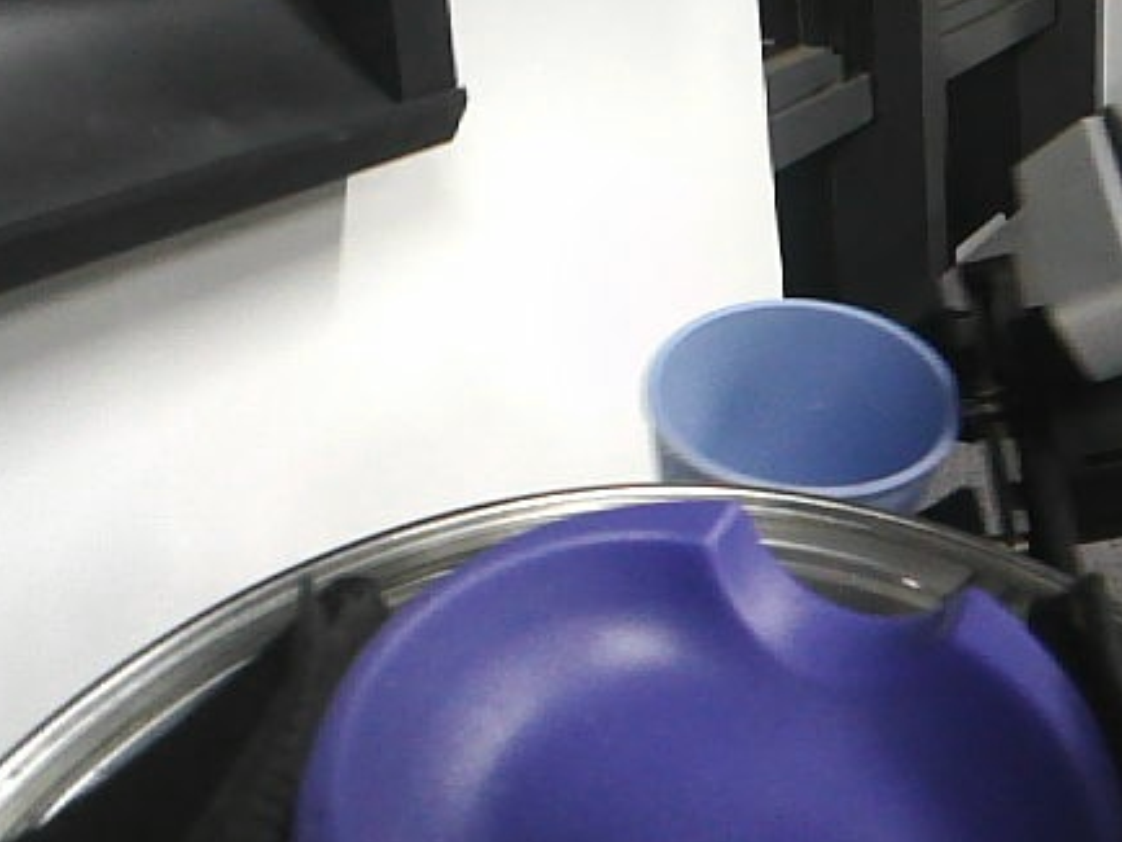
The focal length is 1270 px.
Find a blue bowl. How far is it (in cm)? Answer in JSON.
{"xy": [618, 760], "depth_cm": 8.9}
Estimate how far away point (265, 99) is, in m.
0.47
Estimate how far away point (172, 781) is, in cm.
7.6
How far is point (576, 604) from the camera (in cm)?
9.6
